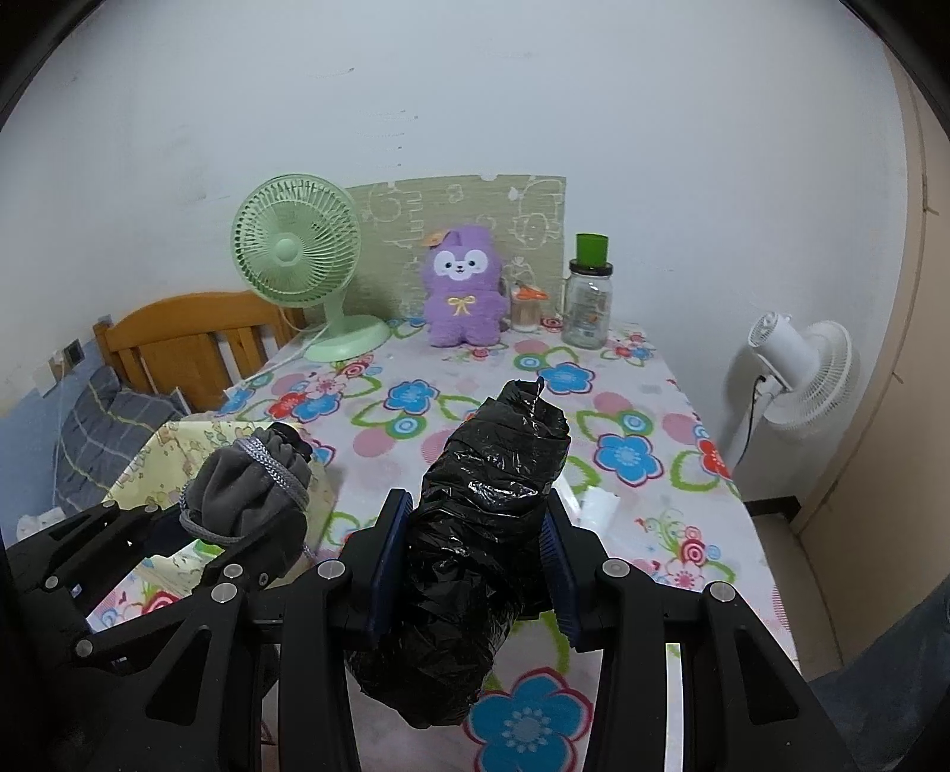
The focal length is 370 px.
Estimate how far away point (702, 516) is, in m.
0.296
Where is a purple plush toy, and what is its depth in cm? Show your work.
Location: (466, 306)
Edge pixels: (426, 288), (498, 284)
Apparent span = √((498 - 426)² + (288 - 284)²) = 72 px
Actual span ≈ 12.2 cm
Distance = focal length · actual span / apparent span = 370 · 12.2 / 72 = 62.7 cm
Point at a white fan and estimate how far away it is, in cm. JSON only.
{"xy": [783, 395], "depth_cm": 55.1}
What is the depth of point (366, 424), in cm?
44.5
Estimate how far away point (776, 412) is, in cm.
56.1
